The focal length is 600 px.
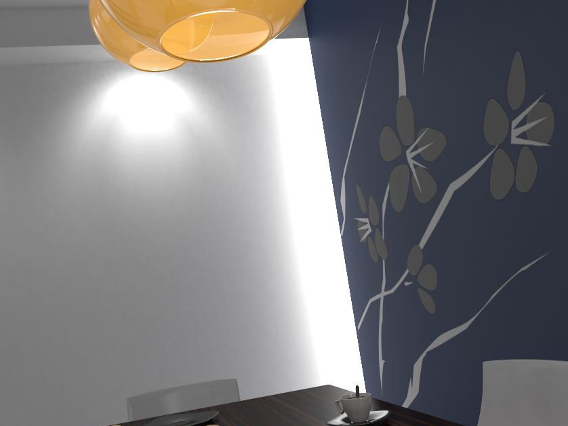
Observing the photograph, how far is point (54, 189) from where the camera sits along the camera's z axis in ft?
14.8

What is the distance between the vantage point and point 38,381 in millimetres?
4253

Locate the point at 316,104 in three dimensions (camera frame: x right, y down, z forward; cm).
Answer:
(28, -93, 519)

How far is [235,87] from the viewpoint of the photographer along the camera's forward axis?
5024mm

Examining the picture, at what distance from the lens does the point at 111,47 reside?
1.68m

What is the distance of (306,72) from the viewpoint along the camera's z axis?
5215 mm

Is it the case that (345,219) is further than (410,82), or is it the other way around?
(345,219)

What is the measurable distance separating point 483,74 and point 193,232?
8.72 ft

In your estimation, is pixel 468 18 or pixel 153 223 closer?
pixel 468 18

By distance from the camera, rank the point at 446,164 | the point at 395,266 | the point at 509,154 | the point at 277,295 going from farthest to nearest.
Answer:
the point at 277,295
the point at 395,266
the point at 446,164
the point at 509,154

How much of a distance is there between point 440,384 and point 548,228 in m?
1.34

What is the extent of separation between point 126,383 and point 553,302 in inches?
122

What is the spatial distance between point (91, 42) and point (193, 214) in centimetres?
150

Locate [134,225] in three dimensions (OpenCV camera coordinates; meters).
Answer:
(-1.15, 0.09, 4.61)

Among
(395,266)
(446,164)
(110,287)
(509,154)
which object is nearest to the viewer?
(509,154)

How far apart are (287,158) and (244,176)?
1.34 ft

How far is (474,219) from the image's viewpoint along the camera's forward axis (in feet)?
9.69

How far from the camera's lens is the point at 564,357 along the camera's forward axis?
8.05 ft

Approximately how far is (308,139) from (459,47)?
2.28 meters

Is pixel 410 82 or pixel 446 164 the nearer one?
pixel 446 164

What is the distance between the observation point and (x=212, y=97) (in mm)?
4957

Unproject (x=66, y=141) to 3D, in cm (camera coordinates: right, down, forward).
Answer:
(-168, -55, 459)

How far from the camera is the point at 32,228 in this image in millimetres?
4421
